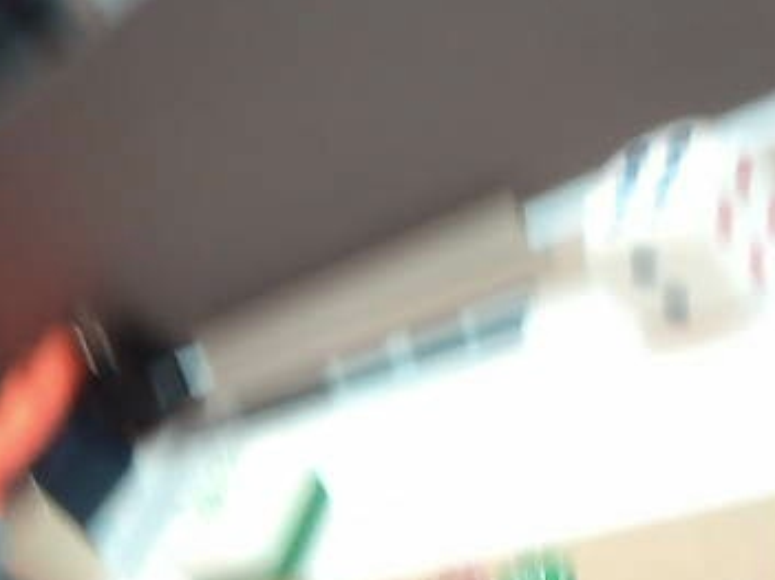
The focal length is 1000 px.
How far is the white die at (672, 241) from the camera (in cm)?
53.3
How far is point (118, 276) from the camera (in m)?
0.96
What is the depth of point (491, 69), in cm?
67.8
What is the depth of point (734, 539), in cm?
36.2
